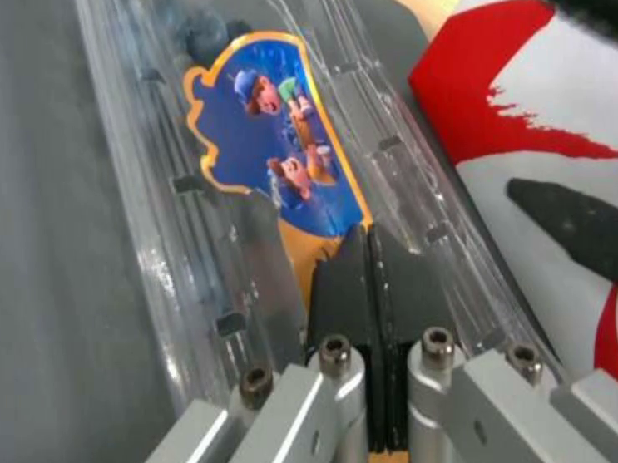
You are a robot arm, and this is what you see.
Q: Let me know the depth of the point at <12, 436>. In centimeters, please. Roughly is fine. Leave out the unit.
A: 9
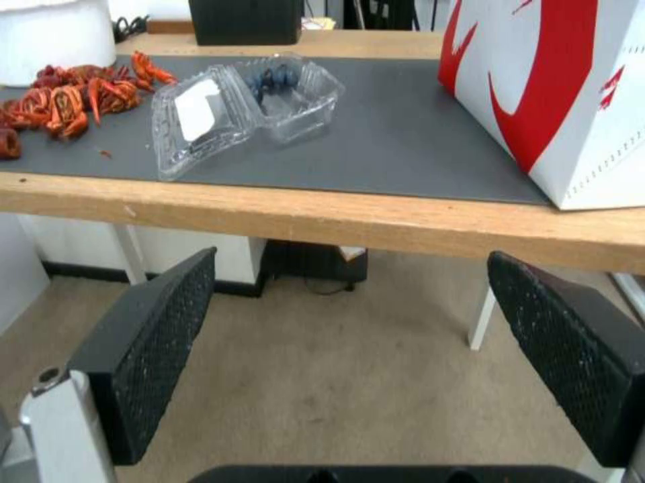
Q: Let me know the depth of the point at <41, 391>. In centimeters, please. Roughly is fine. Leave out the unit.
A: 6
